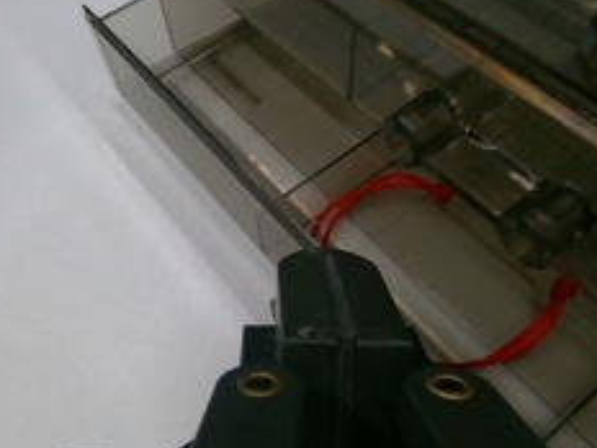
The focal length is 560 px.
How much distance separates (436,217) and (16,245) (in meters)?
0.115

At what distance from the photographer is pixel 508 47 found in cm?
8.1

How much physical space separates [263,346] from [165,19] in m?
0.125

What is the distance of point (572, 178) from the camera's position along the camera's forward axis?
0.085 m

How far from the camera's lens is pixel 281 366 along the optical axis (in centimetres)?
7.2

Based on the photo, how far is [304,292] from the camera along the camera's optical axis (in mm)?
84

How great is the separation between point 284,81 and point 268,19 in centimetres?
4.9

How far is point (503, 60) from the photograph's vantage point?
0.083 metres

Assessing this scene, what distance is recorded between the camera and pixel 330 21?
0.110m

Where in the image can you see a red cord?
[394, 181]

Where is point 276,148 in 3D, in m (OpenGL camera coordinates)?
(-0.007, 0.022, -0.162)

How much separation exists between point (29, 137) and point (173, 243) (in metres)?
0.065

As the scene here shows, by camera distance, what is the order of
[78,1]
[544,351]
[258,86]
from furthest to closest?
[78,1] > [258,86] > [544,351]

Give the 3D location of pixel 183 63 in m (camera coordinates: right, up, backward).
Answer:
(-0.038, 0.053, -0.184)

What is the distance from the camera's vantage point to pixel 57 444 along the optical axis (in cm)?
12.2

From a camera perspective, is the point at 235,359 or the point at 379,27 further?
the point at 235,359

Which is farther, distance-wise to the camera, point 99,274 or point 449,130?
point 99,274

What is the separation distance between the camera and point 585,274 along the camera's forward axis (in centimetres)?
9.3
